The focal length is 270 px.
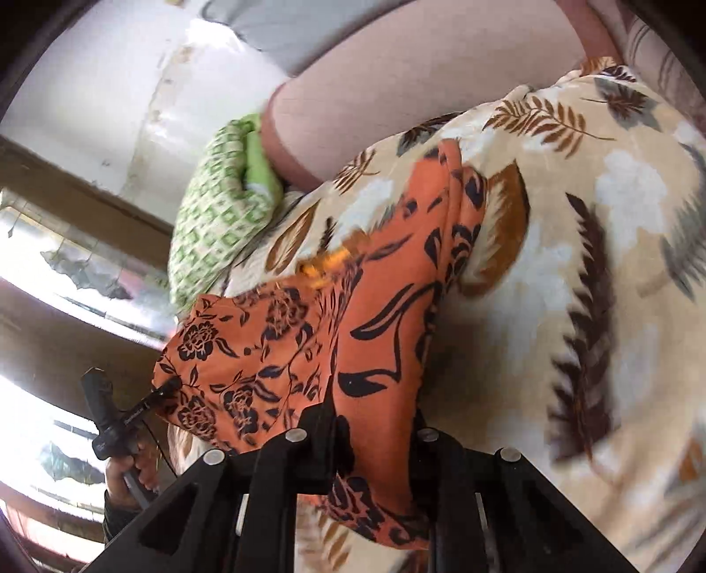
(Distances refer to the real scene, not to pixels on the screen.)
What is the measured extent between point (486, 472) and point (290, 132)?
0.63 meters

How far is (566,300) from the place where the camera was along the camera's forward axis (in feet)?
0.55

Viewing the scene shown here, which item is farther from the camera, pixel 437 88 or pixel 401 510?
pixel 437 88

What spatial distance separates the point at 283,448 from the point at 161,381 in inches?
14.11

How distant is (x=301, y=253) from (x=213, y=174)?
35.3cm

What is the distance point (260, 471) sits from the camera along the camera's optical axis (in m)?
0.06

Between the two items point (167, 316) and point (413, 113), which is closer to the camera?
point (413, 113)

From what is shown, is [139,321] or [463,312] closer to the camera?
[463,312]

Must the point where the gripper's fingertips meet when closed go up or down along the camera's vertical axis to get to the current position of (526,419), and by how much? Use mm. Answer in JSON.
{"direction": "down", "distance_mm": 45}

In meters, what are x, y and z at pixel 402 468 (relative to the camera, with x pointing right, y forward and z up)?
(0.014, 0.074, -0.050)

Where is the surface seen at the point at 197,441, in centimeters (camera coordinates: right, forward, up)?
(-35.7, 47.9, -29.6)

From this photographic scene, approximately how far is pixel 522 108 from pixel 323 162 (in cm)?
41.4

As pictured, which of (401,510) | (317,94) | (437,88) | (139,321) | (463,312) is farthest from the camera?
(139,321)

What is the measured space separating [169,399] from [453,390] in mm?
362

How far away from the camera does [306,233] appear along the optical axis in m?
0.47

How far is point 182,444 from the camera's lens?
547 millimetres

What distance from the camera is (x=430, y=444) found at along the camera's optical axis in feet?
0.25

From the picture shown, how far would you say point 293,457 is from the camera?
71mm

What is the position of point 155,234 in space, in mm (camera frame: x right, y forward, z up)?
(-991, 1028, 367)

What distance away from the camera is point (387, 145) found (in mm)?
420

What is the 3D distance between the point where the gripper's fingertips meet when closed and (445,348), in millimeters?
126

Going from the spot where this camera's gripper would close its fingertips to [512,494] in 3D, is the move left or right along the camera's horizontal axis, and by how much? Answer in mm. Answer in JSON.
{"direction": "right", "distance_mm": 39}

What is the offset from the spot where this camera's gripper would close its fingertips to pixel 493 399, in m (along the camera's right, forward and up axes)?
(0.105, 0.055, -0.033)

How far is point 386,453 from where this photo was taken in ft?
0.25

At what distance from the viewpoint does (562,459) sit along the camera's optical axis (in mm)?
128

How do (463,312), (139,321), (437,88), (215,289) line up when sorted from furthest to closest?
1. (139,321)
2. (215,289)
3. (437,88)
4. (463,312)

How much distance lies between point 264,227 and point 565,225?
1.884 feet
